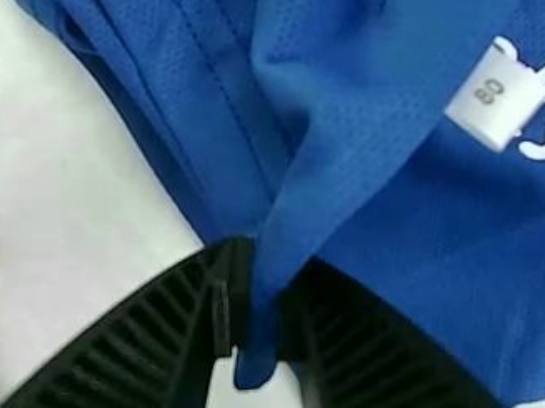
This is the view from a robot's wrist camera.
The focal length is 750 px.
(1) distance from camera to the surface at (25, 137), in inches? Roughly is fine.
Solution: 8 inches
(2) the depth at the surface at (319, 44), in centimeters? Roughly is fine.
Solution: 15 centimeters
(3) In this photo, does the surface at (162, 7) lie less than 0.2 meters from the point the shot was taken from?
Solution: yes
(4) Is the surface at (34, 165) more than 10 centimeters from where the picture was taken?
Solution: yes
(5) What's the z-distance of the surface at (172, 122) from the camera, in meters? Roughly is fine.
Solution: 0.17 meters
